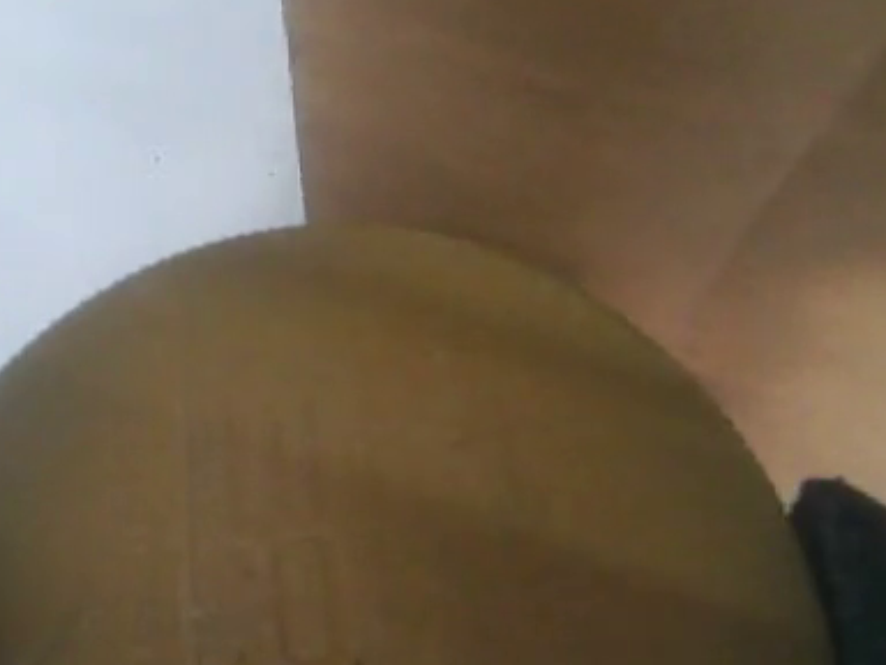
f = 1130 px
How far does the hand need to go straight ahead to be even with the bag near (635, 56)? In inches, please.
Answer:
1
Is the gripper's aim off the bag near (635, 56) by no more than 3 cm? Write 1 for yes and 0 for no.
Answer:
0
